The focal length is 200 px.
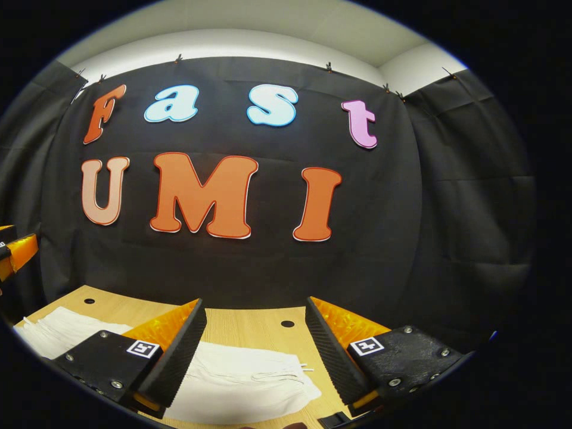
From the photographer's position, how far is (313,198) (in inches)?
24.92

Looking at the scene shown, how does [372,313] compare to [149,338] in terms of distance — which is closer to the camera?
[149,338]

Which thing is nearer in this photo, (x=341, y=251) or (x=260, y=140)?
(x=260, y=140)

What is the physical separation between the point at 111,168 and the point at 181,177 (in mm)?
280

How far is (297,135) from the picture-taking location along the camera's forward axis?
58.1cm

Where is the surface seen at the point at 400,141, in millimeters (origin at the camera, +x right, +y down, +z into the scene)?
(558, -382, 722)

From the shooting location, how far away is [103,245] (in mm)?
451

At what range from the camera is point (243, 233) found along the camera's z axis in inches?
22.62

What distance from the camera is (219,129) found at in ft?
1.66

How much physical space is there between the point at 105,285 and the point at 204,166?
71.2cm

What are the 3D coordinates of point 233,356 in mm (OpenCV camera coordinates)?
(-132, 482, 407)

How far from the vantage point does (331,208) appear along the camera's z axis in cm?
66.6

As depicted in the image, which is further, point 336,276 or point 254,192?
point 336,276

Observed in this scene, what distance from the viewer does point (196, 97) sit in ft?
1.52

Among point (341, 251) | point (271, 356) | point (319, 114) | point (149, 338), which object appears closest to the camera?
point (149, 338)

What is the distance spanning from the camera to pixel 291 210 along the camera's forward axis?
0.62 meters

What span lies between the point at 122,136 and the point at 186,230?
0.45m

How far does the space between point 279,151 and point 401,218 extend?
2.054ft

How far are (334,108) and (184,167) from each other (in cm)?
58.9

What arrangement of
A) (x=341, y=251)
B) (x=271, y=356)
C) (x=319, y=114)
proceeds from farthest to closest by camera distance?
1. (x=341, y=251)
2. (x=319, y=114)
3. (x=271, y=356)

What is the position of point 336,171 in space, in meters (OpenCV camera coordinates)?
(0.184, -0.169, 0.648)

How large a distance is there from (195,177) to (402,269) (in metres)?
1.01

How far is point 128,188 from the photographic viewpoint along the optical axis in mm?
451
